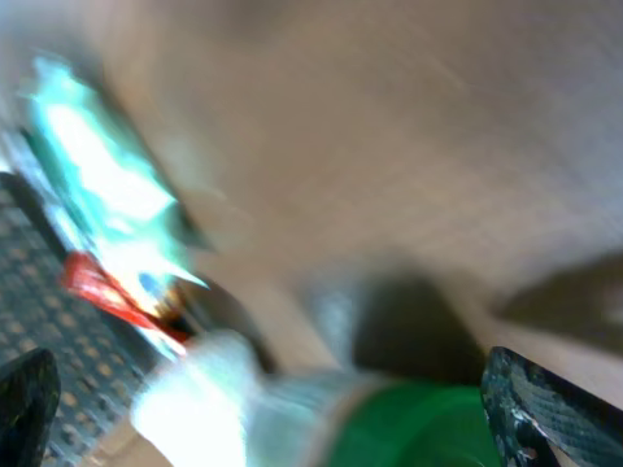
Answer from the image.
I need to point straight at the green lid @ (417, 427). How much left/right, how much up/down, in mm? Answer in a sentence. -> The offset is 37 millimetres to the right and 14 millimetres down.
